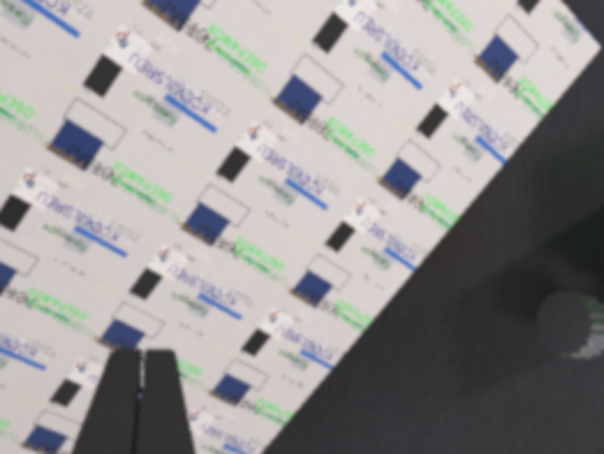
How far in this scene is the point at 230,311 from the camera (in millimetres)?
242

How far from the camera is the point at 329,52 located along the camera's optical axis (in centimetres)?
21.4

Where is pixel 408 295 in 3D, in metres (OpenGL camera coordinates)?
(0.043, -0.029, -0.274)

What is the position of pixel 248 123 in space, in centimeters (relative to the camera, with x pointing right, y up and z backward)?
(-2.1, 3.7, -21.2)

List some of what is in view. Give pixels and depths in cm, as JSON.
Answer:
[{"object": "bolt", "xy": [588, 325], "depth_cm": 28.4}]

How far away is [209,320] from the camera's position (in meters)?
0.240

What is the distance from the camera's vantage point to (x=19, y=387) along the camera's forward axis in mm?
218

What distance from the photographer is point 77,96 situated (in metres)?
0.185

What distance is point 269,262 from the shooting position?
23.9 centimetres

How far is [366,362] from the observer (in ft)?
0.922

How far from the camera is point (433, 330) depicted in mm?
288
